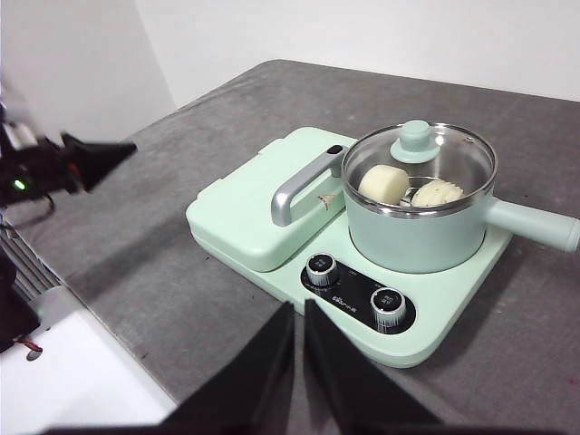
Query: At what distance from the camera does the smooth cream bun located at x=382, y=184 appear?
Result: 17.8 inches
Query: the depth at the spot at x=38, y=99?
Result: 54.8 inches
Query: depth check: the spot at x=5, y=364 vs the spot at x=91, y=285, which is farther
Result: The spot at x=91, y=285
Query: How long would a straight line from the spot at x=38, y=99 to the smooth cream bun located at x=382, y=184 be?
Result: 55.2 inches
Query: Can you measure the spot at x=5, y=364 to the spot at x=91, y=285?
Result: 5.4 inches
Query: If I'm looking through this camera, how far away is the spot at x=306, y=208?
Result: 19.4 inches
